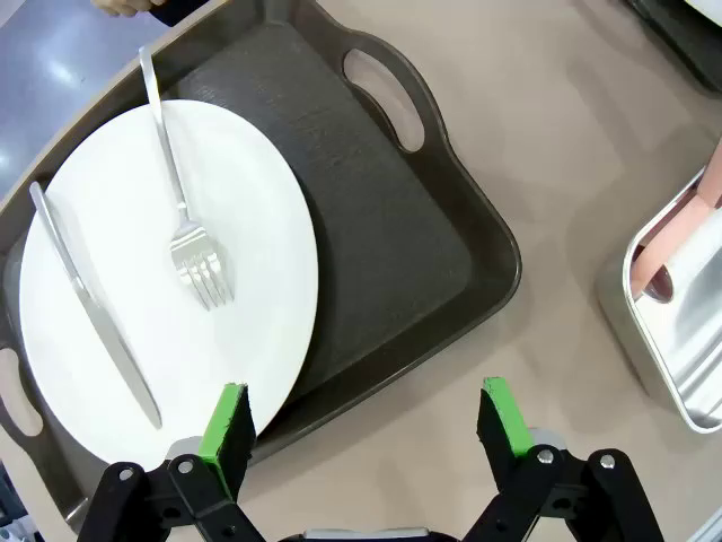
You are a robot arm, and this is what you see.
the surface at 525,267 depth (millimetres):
233
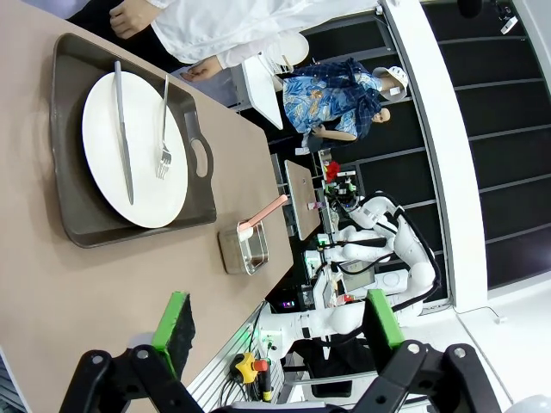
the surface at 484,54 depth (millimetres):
3814
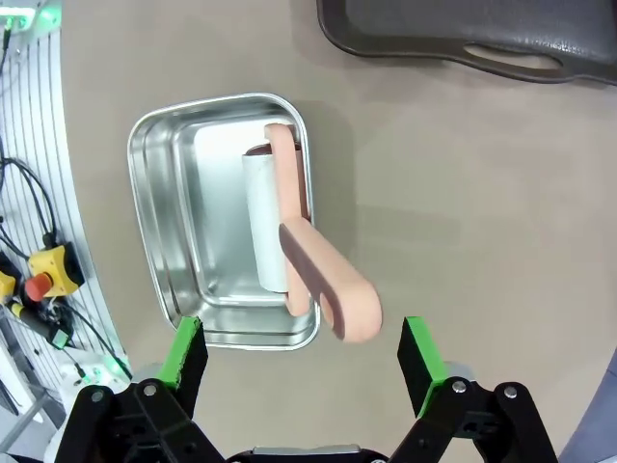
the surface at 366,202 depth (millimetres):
268
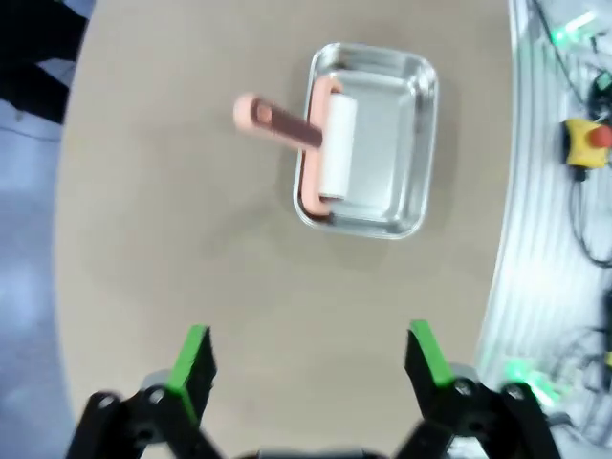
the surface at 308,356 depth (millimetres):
403
